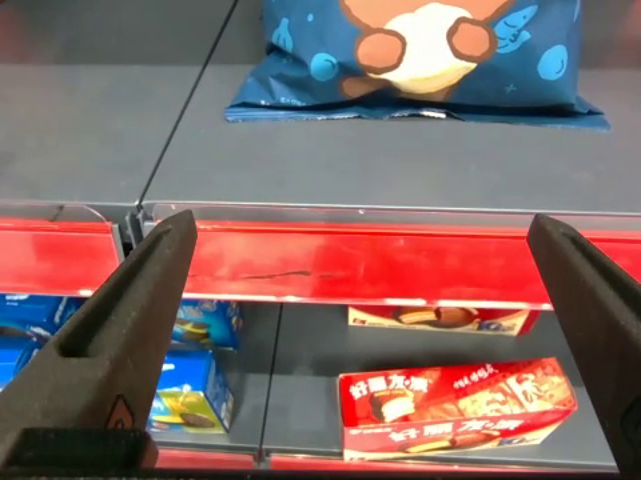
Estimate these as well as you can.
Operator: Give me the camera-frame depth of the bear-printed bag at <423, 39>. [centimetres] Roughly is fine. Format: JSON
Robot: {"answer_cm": 21}
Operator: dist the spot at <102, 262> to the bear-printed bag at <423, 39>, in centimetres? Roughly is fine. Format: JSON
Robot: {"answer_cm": 20}
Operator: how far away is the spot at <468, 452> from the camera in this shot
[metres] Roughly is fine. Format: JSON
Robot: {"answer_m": 0.51}
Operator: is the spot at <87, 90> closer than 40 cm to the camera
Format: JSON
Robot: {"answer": true}
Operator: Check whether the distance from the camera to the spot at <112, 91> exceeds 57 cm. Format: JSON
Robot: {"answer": false}
